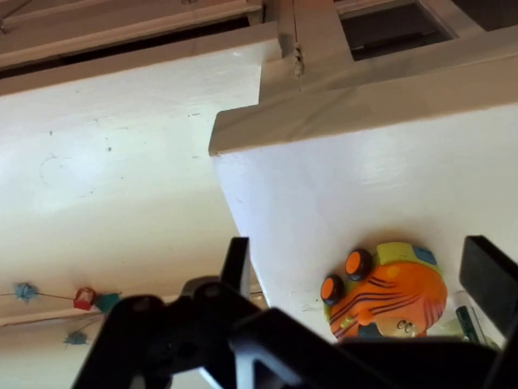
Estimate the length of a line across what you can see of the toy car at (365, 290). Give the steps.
True size ≈ 11.2 cm
Opposite edges: (320, 293), (445, 287)
Apparent size = sqrt((445 - 320)^2 + (293 - 287)^2) = 125 px
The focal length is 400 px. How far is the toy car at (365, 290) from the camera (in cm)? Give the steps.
Distance from the camera = focal length * true size / apparent size = 400 * 11.2 / 125 = 35.8 cm
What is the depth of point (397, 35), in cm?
55.1
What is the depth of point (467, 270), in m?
0.16
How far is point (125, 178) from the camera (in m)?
0.57
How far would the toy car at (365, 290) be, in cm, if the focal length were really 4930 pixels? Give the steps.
Distance from the camera = focal length * true size / apparent size = 4930 * 11.2 / 125 = 441.7 cm
